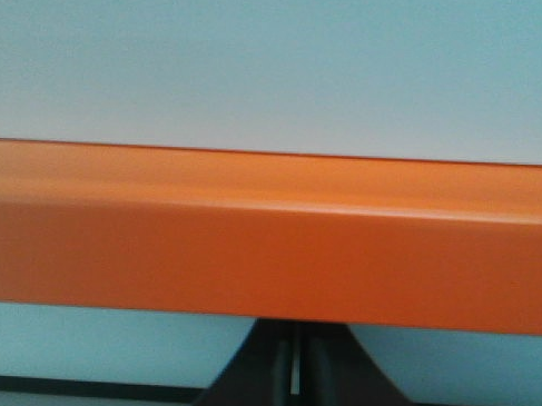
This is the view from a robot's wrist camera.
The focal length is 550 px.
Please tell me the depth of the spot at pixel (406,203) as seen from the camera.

0.085 m

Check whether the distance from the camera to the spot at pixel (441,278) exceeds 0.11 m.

no

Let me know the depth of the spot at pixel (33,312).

0.142 m

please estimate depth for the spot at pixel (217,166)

0.099 m

